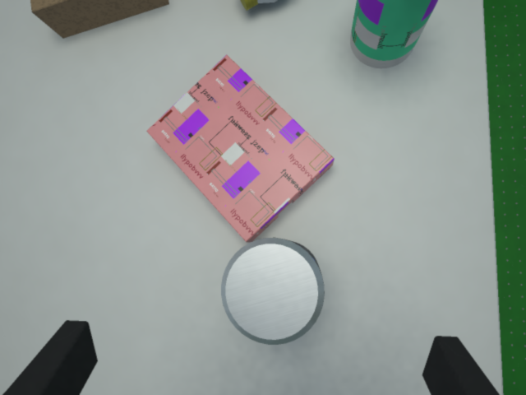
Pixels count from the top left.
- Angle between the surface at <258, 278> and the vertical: 90°
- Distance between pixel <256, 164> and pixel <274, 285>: 14 cm
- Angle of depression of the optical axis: 79°
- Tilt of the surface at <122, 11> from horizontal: 90°
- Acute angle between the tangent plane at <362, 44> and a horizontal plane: 90°
